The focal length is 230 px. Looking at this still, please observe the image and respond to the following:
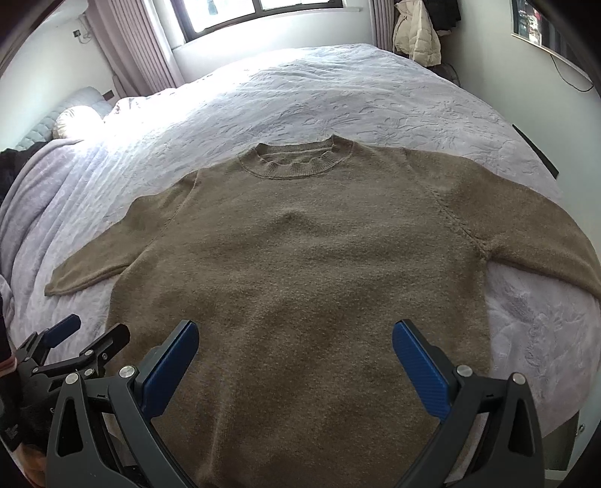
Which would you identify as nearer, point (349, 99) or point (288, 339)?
point (288, 339)

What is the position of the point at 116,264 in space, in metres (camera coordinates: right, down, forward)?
(-0.281, 0.018, 0.282)

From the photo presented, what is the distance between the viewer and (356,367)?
154mm

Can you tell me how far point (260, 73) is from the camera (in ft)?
2.367

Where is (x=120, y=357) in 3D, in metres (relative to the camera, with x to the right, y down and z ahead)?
(-0.204, 0.122, 0.189)

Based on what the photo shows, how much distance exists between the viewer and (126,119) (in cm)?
89.5

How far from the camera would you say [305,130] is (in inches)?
14.27

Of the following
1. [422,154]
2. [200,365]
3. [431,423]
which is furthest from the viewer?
[422,154]

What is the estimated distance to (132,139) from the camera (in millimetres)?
687

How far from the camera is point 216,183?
13.04 inches

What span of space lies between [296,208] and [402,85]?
47.6 cm

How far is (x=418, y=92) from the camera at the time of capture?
1.228ft

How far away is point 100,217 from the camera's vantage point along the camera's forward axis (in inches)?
15.81

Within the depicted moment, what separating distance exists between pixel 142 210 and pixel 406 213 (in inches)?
15.86

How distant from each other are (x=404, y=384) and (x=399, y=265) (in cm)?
10.0

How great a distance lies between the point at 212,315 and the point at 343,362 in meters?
0.123

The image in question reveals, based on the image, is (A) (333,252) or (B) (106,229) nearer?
(A) (333,252)
